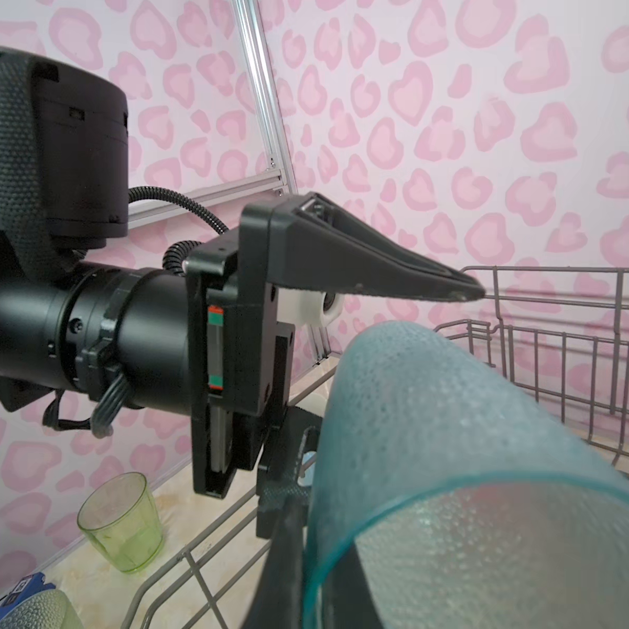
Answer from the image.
Question: From the image, estimate how long the green cup @ (x=118, y=514) really is. I need it in m.
Answer: 0.111 m.

Question: At what distance from the camera does the green cup @ (x=118, y=514) appear (m)?
Answer: 0.449 m.

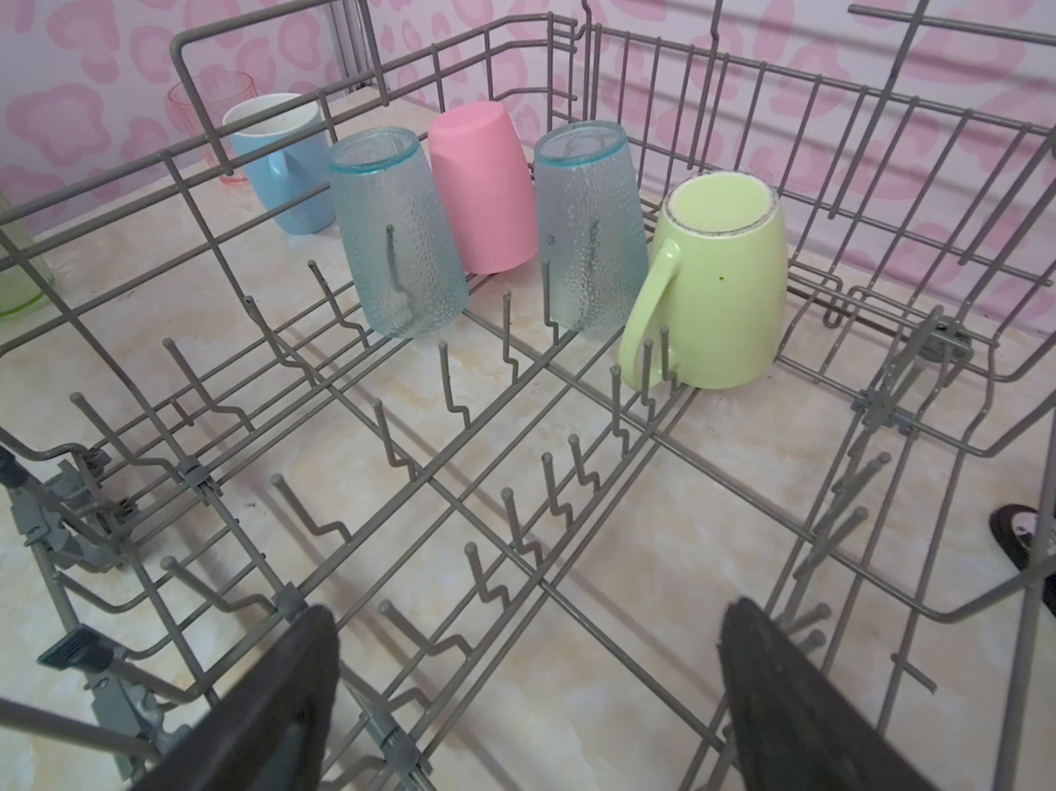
Question: From the image, estimate how long the green mug @ (x=716, y=285) really is. I need it in m.
Answer: 0.121 m.

Question: At what distance from the camera does the blue mug @ (x=287, y=173) appear (m)?
Answer: 0.448 m.

